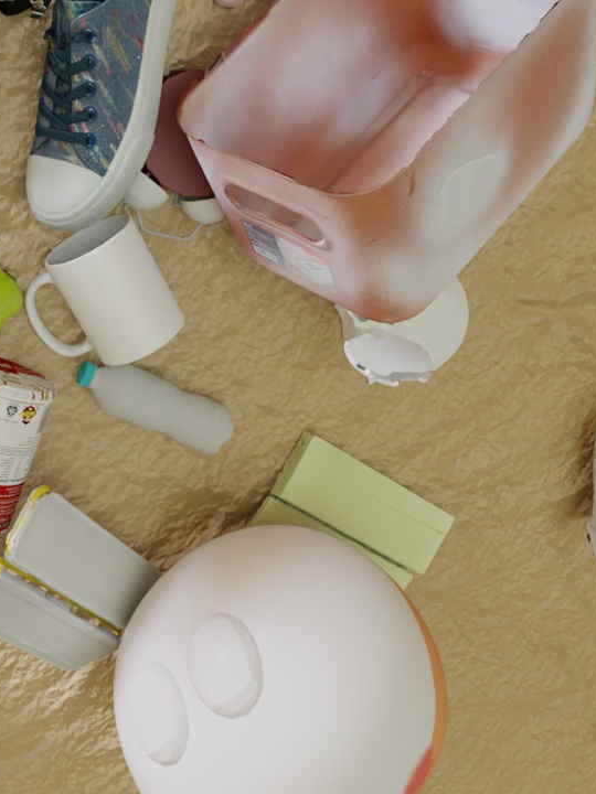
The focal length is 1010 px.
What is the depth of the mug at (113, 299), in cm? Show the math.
Opposite edges: (67, 237), (134, 362)
True size ~ 10.9 cm
Apparent size = sqrt((134 - 67)**2 + (362 - 237)**2) = 142 px
Distance = focal length * true size / apparent size = 1010 * 10.9 / 142 = 77.5 cm
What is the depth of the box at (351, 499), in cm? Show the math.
Opposite edges: (277, 474), (430, 564)
True size ~ 16.4 cm
Apparent size = sqrt((430 - 277)**2 + (564 - 474)**2) = 178 px
Distance = focal length * true size / apparent size = 1010 * 16.4 / 178 = 93.1 cm
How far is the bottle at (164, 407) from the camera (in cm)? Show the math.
Opposite edges: (77, 372), (232, 435)
True size ~ 13.6 cm
Apparent size = sqrt((232 - 77)**2 + (435 - 372)**2) = 167 px
Distance = focal length * true size / apparent size = 1010 * 13.6 / 167 = 82.3 cm
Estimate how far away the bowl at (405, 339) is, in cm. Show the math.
Opposite edges: (344, 352), (468, 323)
True size ~ 11.0 cm
Apparent size = sqrt((468 - 344)**2 + (352 - 323)**2) = 127 px
Distance = focal length * true size / apparent size = 1010 * 11.0 / 127 = 87.5 cm
